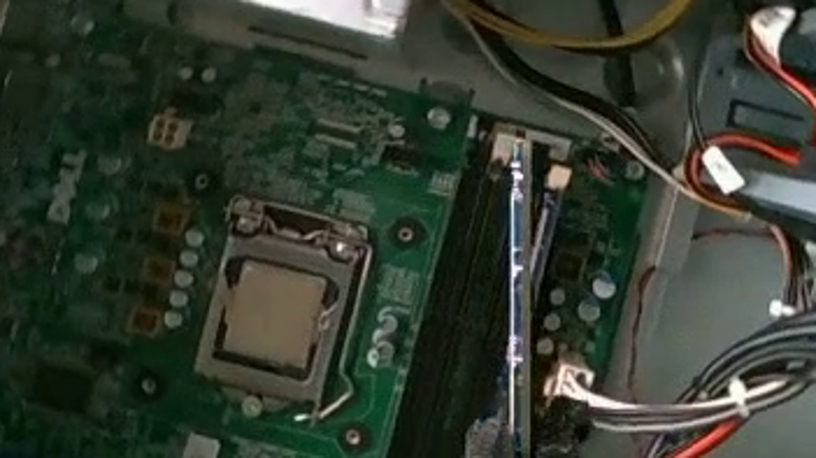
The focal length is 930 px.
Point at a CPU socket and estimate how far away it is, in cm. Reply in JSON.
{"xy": [287, 294], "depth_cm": 32.4}
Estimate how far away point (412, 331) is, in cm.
33.1
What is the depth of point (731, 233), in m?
0.35
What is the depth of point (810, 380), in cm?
27.5
